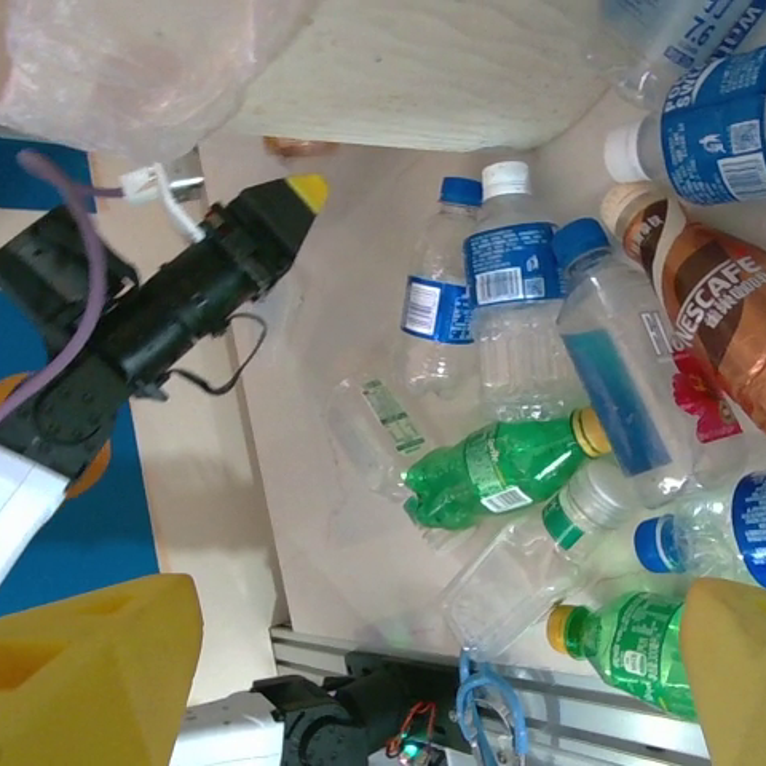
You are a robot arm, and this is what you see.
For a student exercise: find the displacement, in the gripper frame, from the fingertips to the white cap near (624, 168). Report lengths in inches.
It needs 3.7 inches to the right, 1.0 inches up and 10.6 inches forward.
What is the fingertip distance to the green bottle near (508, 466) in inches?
About 12.1 inches straight-line.
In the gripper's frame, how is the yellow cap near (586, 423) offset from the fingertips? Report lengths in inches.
Measured from the fingertips in the gripper's own frame, the yellow cap near (586, 423) lies 3.5 inches to the right, 4.7 inches down and 10.1 inches forward.
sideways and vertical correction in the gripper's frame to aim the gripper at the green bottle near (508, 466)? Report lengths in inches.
The in-plane displacement from the gripper axis to the green bottle near (508, 466) amounts to 1.7 inches to the right and 6.0 inches down.
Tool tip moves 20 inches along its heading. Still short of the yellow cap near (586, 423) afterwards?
no
